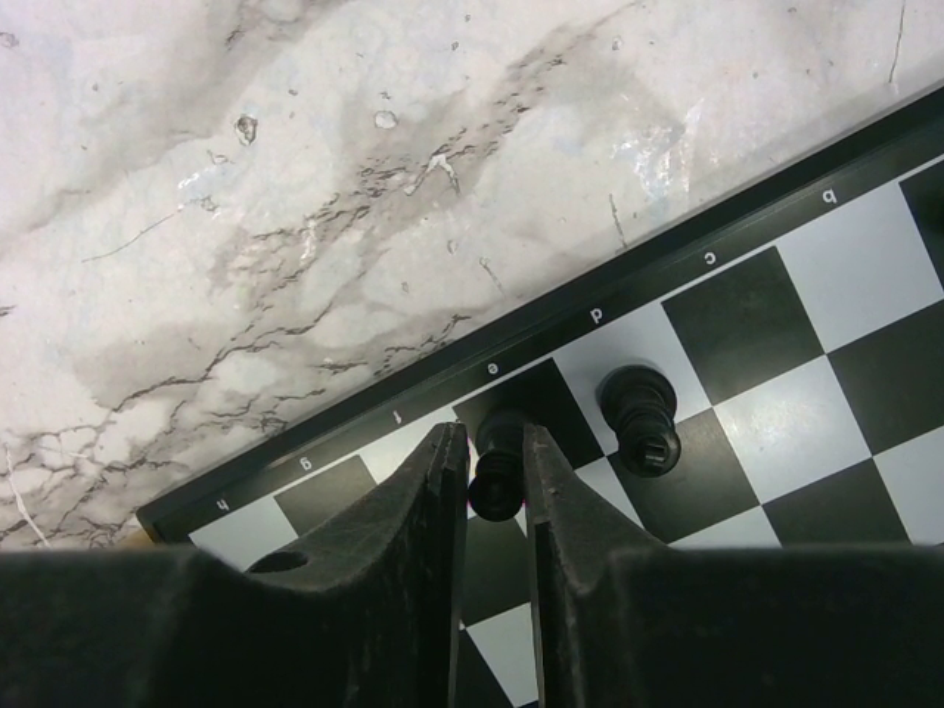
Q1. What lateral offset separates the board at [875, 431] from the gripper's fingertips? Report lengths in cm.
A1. Right by 10.0 centimetres.

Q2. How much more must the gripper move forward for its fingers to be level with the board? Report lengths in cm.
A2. 1.1 centimetres.

